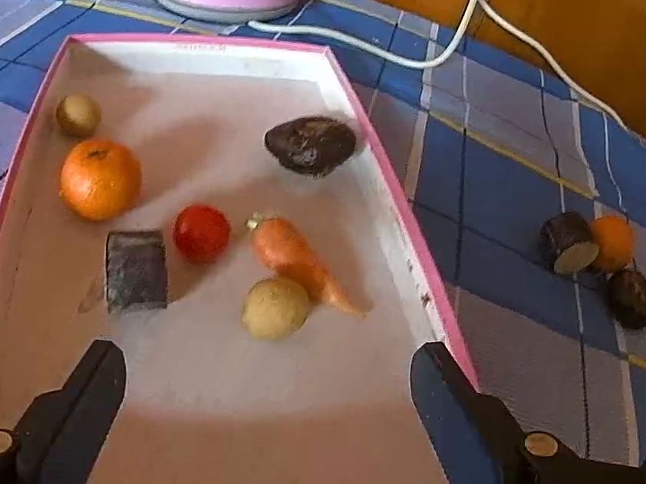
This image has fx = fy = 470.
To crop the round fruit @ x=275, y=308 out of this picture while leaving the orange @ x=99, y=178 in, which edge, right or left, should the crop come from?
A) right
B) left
A
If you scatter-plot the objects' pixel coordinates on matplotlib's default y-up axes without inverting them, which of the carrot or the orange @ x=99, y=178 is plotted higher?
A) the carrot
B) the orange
A
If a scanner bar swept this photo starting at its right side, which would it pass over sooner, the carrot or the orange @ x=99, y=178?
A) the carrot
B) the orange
A
